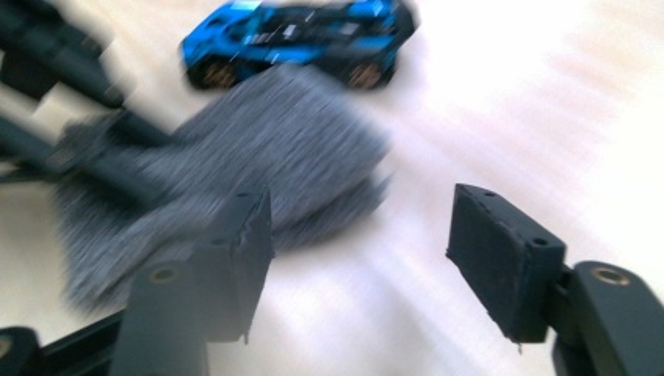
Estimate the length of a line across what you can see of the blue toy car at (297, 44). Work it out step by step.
Actual size ~ 13.9 cm
Endpoints: (182, 44), (401, 44)
Size in the image = 401 - 182 = 219 px
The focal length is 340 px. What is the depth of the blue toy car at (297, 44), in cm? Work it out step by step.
Distance from the camera = focal length * actual size / size in the image = 340 * 13.9 / 219 = 21.6 cm
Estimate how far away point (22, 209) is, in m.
0.17
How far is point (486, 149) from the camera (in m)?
0.19
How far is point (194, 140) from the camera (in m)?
0.16
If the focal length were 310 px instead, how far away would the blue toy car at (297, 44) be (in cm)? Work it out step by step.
Distance from the camera = focal length * actual size / size in the image = 310 * 13.9 / 219 = 19.7 cm
